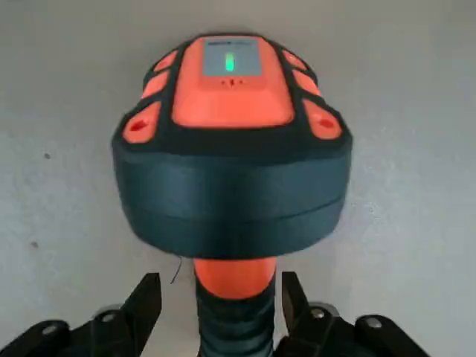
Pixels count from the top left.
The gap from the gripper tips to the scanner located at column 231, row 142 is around 0.11 metres.
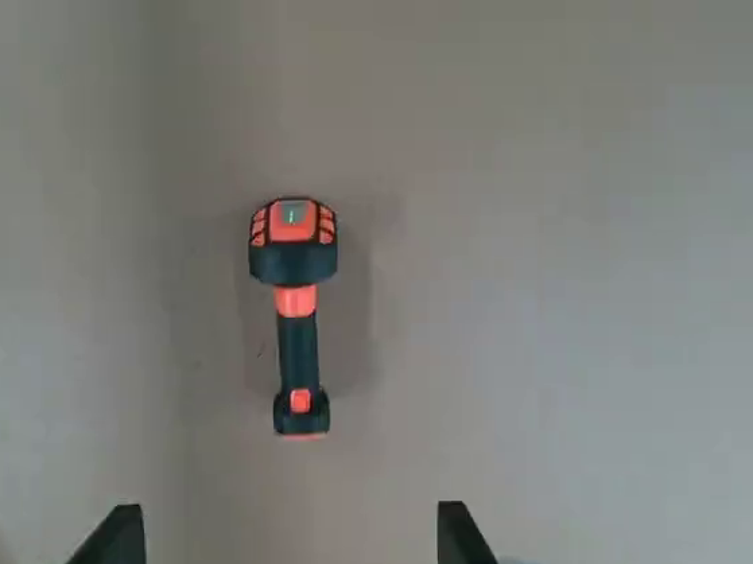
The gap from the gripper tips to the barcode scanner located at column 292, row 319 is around 0.25 metres.
